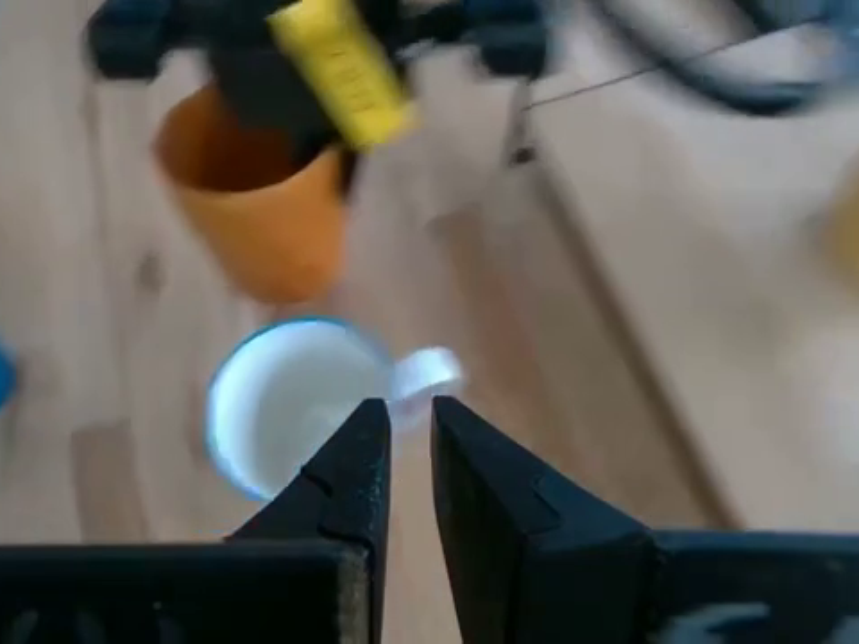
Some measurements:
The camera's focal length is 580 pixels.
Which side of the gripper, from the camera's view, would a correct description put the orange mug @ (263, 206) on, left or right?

Left

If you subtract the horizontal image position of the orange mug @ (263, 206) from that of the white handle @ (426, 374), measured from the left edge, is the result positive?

Yes

